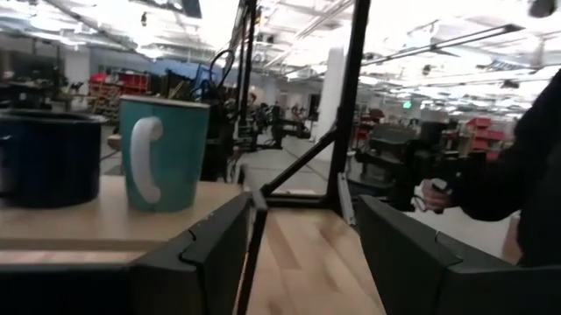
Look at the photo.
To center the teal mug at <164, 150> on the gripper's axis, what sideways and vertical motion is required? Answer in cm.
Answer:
left by 13.0 cm / down by 3.4 cm
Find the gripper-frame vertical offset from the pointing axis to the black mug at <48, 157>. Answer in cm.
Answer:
down by 3.4 cm
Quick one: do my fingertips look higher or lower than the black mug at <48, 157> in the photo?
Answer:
lower
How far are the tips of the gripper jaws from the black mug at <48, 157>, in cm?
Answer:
28.3 cm
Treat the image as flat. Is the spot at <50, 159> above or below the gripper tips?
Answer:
above
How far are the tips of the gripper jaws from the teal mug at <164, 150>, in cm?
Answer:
22.1 cm
